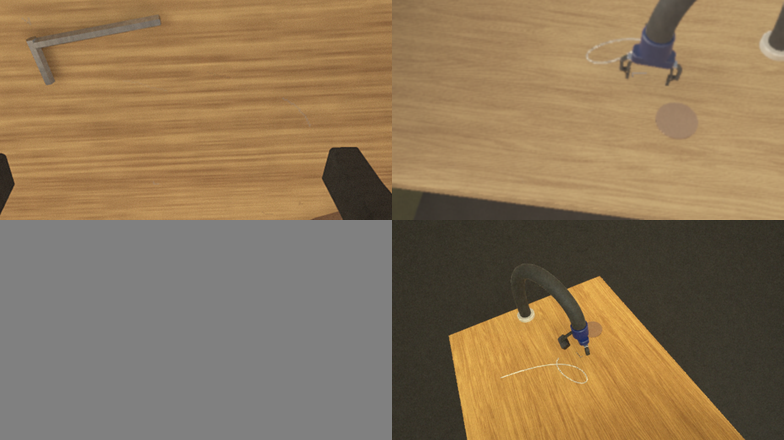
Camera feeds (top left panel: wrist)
**sideways + vertical offset from gripper axis to the hex key
(Unit: cm) Answer in a sentence.**
The lateral and vertical move bringing the gripper in line with the hex key is 2.3 centimeters to the left and 3.3 centimeters up.

**How far must the jaws travel forward to reach the level of the hex key in cm? Answer in a sentence.**
The axial distance from the jaws to the hex key is 1.6 centimeters.

